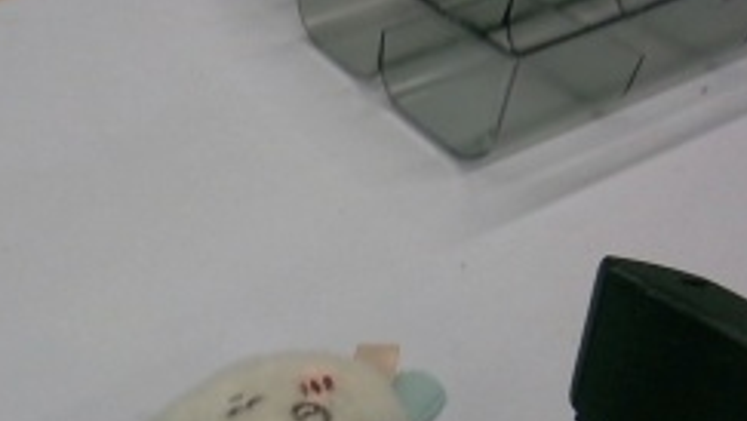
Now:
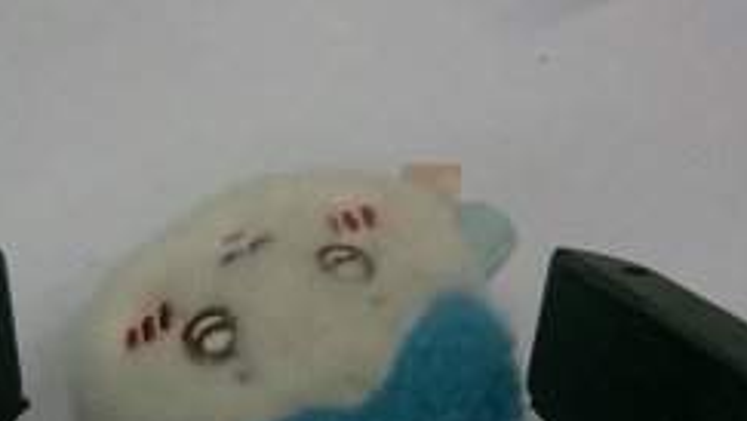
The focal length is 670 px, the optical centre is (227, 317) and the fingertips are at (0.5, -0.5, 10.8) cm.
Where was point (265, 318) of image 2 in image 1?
out of view
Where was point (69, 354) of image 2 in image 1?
out of view
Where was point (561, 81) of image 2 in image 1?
[477, 282]
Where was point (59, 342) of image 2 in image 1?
out of view
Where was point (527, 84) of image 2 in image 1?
[451, 287]
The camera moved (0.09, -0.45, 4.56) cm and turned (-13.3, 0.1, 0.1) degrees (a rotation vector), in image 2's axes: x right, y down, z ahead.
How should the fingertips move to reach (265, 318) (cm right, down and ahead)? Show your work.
Match in image 1: out of view, so can't triangulate
Depth ≈ 8.8 cm
Right of the camera = (x - centre x) · depth / focal length = (265 - 227) · 8.8 / 670 = 0.5 cm
Down from the camera = (y - centre y) · depth / focal length = (318 - 317) · 8.8 / 670 = 0.0 cm
From the fingertips = (right, down, depth) - fingertips = (0.5, 0.0, 8.8) - (0.5, -0.5, 10.8) = (0.0, 0.5, -2.0) cm
Would closing now pinch that exact spot? yes
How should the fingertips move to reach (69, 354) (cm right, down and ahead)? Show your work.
Match in image 1: out of view, so can't triangulate
Depth ≈ 12.5 cm
Right of the camera = (x - centre x) · depth / focal length = (69 - 227) · 12.5 / 670 = -2.9 cm
Down from the camera = (y - centre y) · depth / focal length = (354 - 317) · 12.5 / 670 = 0.7 cm
From the fingertips = (right, down, depth) - fingertips = (-2.9, 0.7, 12.5) - (0.5, -0.5, 10.8) = (-3.4, 1.2, 1.7) cm
Would closing now pinch that exact spot? maybe
